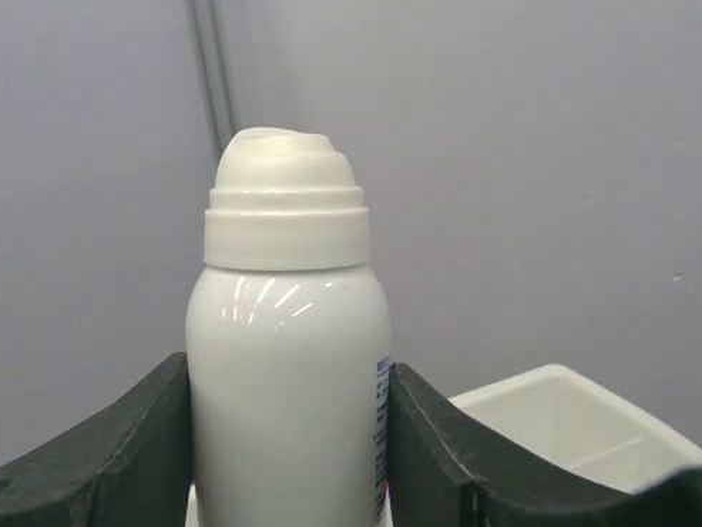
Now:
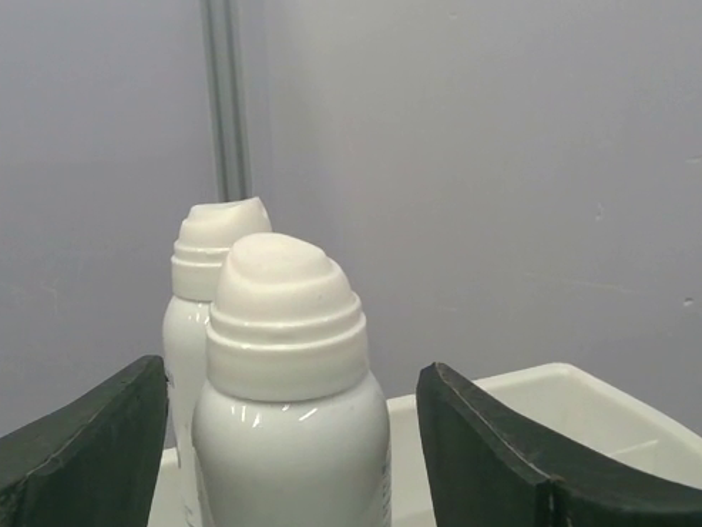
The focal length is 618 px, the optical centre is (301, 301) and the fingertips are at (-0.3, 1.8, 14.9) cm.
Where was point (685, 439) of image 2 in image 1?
[665, 435]
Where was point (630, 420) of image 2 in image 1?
[617, 420]
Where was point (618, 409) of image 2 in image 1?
[607, 409]
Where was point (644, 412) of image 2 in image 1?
[629, 411]
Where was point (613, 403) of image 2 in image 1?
[602, 404]
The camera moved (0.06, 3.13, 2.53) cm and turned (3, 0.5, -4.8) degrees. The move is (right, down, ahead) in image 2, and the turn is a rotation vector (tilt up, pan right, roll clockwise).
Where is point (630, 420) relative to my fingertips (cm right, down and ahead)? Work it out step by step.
In image 1: (617, 420)
Lens distortion: small
With the camera's turn undone = (617, 420) rotated by (-3, -0.5, 4.8) degrees = (602, 479)
Parallax in y = 479 − 420 = 59 px
Pixels from centre = 479 − 301 = 178 px
Depth = (focal length × move down − pixels from centre × move ahead) / parallax = (618 × 3.13 − 178 × 2.53) / 59 = (1934.34 − 450.34) / 59 = 1484 / 59 = 25.2 cm
Right of the camera ≈ 13.6 cm
Down from the camera ≈ 4.9 cm
From the fingertips = (right, down, depth) − fingertips = (13.6, 4.9, 25.2) − (-0.3, 1.8, 14.9) = (13.9, 3.1, 10.3) cm
Between the fingers? no
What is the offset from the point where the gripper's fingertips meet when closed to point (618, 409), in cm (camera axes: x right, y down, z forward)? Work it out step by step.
In image 1: (607, 409)
Lens distortion: small
With the camera's turn undone = (607, 409) rotated by (-3, -0.5, 4.8) degrees = (592, 467)
Parallax in y = 467 − 409 = 58 px
Pixels from centre = 467 − 301 = 166 px
Depth = (focal length × move down − pixels from centre × move ahead) / parallax = (618 × 3.13 − 166 × 2.53) / 58 = (1934.34 − 419.98) / 58 = 1514.36 / 58 = 26.1 cm
Right of the camera ≈ 13.6 cm
Down from the camera ≈ 4.6 cm
From the fingertips = (right, down, depth) − fingertips = (13.6, 4.6, 26.1) − (-0.3, 1.8, 14.9) = (13.9, 2.8, 11.2) cm
Between the fingers? no
